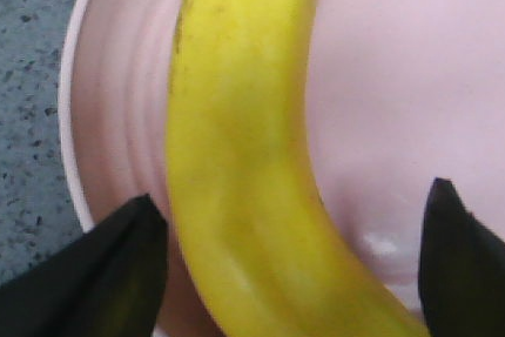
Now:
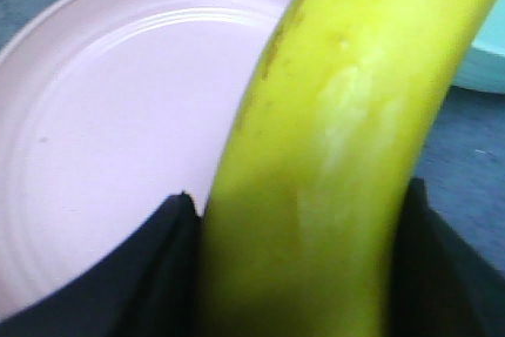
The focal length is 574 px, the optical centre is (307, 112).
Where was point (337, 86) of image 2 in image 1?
moved
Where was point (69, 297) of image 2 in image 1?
on the gripper
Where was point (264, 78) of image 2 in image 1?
moved
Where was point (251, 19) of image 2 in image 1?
out of view
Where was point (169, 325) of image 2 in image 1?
on the gripper
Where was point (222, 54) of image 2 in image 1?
out of view
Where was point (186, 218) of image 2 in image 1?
on the gripper
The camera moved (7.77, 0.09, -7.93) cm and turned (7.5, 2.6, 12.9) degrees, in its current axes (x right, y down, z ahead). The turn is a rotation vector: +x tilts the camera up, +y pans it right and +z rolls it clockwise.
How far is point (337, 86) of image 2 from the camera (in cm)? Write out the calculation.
In image 1: it moved, so can't triangulate
Estimated depth ~ 10.3 cm
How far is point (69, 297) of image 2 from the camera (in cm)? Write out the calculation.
In image 1: it moves with the camera, so can't triangulate
Estimated depth ~ 8.1 cm
